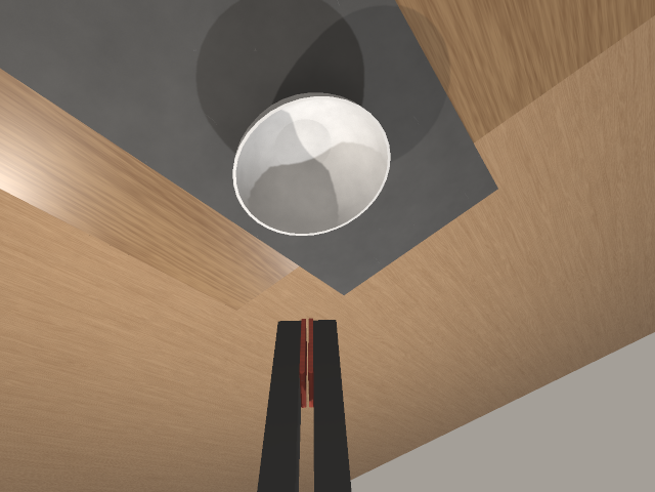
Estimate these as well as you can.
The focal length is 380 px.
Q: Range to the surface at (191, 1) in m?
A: 0.32 m.
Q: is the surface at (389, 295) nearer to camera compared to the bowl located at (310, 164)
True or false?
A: False.
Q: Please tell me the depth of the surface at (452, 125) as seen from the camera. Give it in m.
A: 0.47 m.
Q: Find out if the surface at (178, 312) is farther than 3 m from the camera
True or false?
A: False.
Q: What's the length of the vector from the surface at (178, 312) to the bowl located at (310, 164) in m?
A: 1.67 m.
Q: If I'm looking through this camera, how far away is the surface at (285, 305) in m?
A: 2.07 m.
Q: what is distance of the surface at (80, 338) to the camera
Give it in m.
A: 1.86 m.
